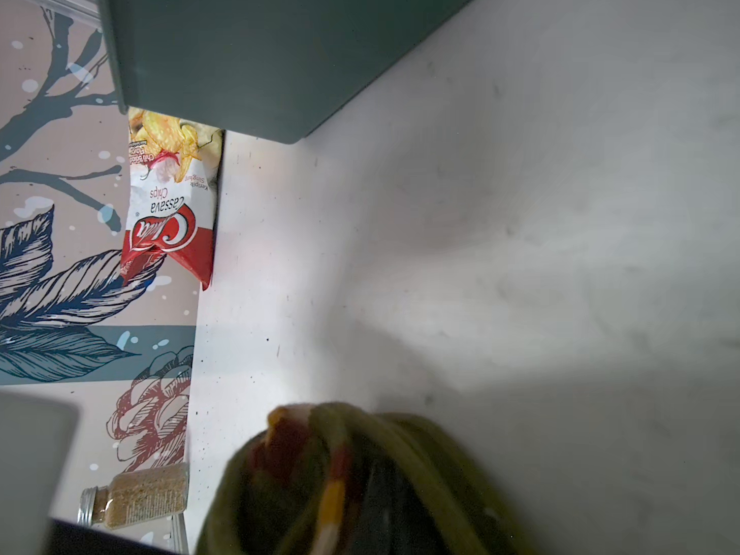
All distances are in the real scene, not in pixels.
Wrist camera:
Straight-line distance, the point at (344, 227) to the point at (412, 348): 6 centimetres.
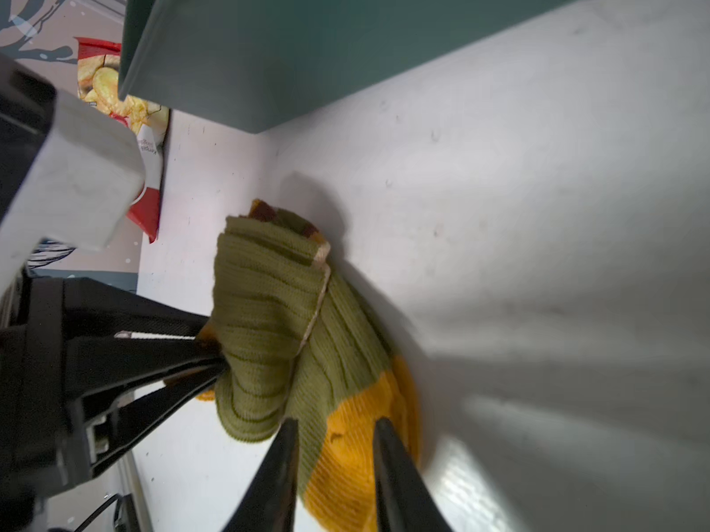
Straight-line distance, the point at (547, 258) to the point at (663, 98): 4 centimetres.
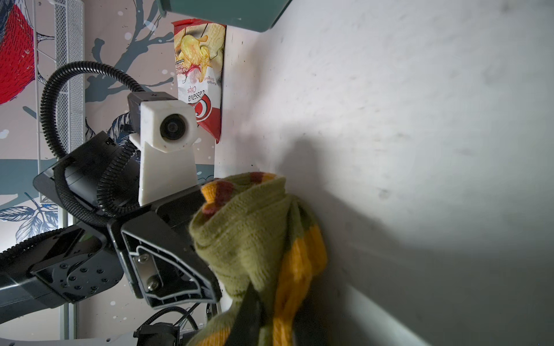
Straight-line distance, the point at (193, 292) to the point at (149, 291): 4 centimetres.
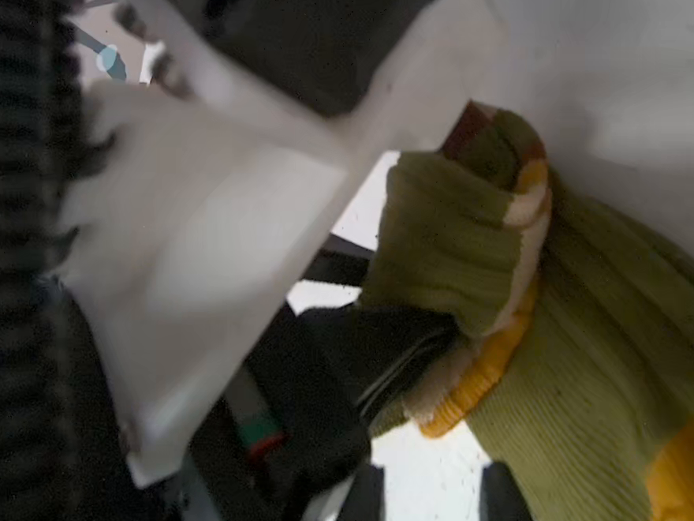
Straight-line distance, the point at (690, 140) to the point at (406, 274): 7 centimetres.
